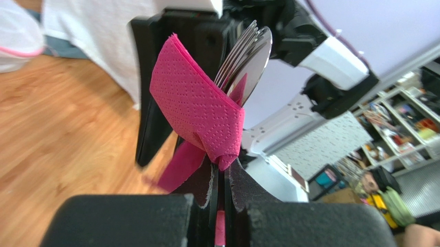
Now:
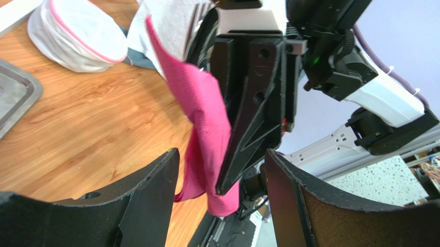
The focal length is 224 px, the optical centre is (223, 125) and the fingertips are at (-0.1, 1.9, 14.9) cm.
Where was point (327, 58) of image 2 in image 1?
[275, 25]
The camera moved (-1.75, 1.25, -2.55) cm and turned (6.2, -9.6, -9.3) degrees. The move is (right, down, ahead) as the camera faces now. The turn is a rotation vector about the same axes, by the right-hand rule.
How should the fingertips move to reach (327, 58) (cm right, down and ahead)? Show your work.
Same point in image 1: (275, 25)
Lens distortion: small
Without the rotation = (275, 25) rotated by (-6.2, 9.6, 9.3) degrees = (328, 61)
Parallax in y = 61 − 58 = 3 px, too small to triangulate
Depth by eye ≈ 24.5 cm
Right of the camera ≈ 11.6 cm
Down from the camera ≈ -7.4 cm
From the fingertips = (right, down, depth) − fingertips = (11.6, -7.4, 24.5) − (-0.1, 1.9, 14.9) = (11.7, -9.3, 9.6) cm
If I closed now, would that point be between the fingertips? no
